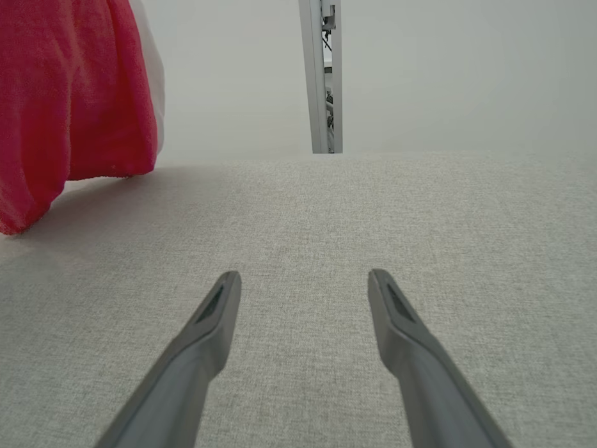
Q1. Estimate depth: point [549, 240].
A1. 214 millimetres

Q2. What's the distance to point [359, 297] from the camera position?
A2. 183 millimetres

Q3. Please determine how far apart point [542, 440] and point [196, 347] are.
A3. 145 millimetres

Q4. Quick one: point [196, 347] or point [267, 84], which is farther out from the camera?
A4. Point [267, 84]

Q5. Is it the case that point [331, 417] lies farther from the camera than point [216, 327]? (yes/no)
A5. Yes

